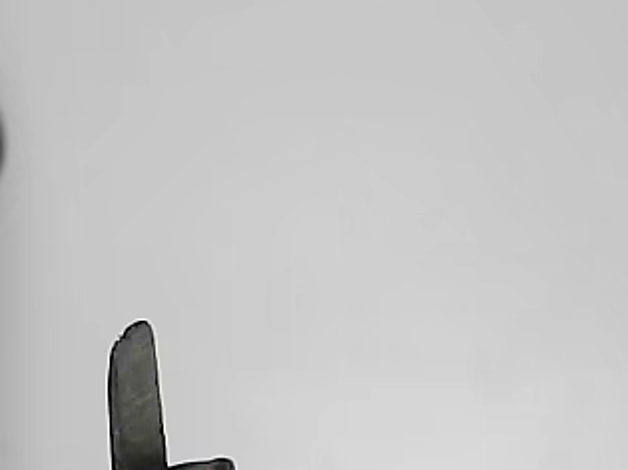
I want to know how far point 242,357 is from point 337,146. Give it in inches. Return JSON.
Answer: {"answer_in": 2.1}
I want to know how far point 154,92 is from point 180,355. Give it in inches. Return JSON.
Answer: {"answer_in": 2.7}
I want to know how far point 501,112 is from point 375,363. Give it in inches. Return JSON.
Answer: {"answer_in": 2.6}
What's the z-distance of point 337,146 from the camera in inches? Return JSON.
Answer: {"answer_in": 12.4}
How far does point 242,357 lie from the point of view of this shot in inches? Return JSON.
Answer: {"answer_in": 11.7}
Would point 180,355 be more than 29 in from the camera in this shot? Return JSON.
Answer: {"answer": false}
